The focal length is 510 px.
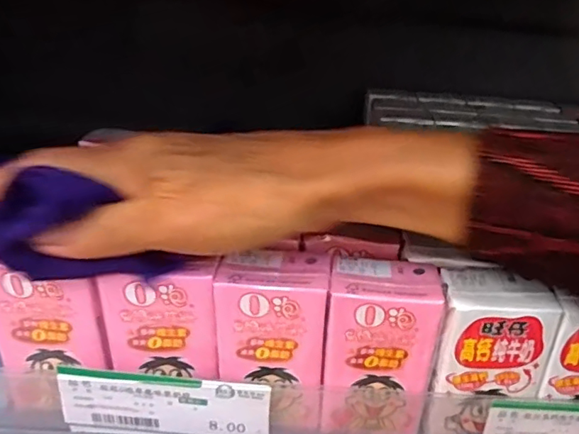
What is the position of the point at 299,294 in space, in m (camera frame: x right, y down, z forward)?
(0.005, 0.034, 0.226)

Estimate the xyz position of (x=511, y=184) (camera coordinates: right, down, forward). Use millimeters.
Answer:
(79, -12, 174)

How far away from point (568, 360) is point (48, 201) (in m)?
0.227

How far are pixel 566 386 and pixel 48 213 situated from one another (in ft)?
0.768

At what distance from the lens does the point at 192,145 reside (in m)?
0.206

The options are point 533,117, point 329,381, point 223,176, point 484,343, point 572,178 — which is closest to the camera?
point 572,178

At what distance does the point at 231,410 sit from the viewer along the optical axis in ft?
0.820

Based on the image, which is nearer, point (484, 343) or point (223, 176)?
point (223, 176)

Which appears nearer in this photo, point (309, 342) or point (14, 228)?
point (14, 228)

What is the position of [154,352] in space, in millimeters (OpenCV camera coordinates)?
(-62, 64, 251)

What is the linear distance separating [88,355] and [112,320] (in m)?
0.025

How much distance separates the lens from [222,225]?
19.5 centimetres

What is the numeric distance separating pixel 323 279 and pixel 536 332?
9.8 cm

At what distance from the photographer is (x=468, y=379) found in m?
0.230

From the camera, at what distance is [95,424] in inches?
10.24

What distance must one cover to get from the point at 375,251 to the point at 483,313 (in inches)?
2.59

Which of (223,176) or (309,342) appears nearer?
(223,176)

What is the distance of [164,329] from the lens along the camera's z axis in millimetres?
245

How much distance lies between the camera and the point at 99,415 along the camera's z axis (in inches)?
10.18

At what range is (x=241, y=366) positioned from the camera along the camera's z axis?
0.247 meters

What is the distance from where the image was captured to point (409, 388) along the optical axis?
240mm

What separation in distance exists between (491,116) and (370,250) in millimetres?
271

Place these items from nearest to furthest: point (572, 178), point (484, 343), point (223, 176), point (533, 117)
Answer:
point (572, 178) → point (223, 176) → point (484, 343) → point (533, 117)
